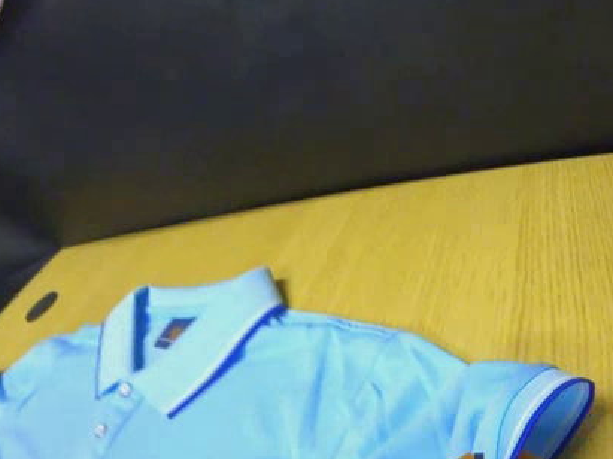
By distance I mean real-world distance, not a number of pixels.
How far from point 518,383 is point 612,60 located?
0.286m

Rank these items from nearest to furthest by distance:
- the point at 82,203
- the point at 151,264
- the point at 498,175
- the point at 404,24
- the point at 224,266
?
the point at 404,24, the point at 498,175, the point at 224,266, the point at 151,264, the point at 82,203

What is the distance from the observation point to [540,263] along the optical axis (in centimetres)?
25.0

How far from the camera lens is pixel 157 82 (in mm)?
406

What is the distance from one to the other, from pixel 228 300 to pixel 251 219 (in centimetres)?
13.9

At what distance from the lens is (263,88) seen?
1.252 ft

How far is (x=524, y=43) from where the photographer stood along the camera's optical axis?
0.957 ft

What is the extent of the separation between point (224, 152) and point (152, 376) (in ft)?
0.755

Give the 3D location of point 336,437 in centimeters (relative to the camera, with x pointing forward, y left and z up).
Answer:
(20.5, -0.7, -10.8)

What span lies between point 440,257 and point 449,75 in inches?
6.08

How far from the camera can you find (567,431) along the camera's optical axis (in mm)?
136

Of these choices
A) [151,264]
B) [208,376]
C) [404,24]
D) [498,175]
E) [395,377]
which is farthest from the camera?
[151,264]

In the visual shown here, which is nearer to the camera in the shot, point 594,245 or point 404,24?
point 594,245

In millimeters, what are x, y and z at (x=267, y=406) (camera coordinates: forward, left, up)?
(241, 27, -103)

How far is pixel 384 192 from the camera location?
402 mm

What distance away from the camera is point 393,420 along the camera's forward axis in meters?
0.196

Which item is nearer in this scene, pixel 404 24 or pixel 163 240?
pixel 404 24

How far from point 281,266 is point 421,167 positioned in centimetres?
14.5

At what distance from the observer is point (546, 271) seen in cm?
24.2

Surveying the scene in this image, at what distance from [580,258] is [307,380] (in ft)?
0.565

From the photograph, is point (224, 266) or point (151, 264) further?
point (151, 264)

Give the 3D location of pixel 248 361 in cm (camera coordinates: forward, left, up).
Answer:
(28.0, 3.9, -8.7)

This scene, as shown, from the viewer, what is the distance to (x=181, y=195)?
0.488 meters
